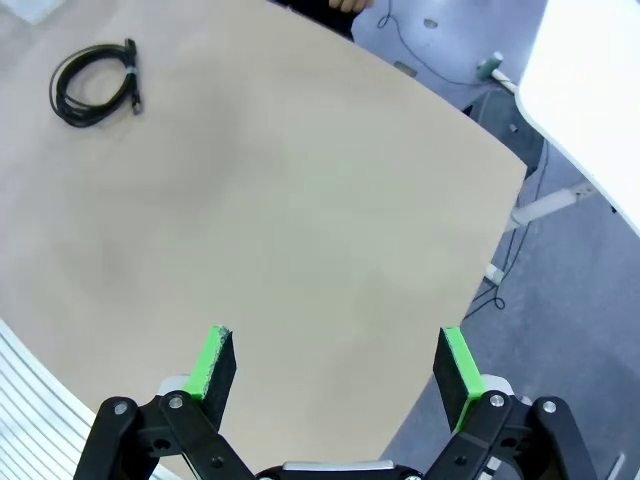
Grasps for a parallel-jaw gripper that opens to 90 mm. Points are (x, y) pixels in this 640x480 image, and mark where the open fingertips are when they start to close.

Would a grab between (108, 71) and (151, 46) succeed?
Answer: Yes

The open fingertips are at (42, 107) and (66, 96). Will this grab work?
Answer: No

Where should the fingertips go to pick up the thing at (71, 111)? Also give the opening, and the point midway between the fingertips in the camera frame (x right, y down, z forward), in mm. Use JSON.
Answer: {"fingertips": [[54, 102], [76, 93]], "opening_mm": 39, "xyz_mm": [-363, -214, 392]}

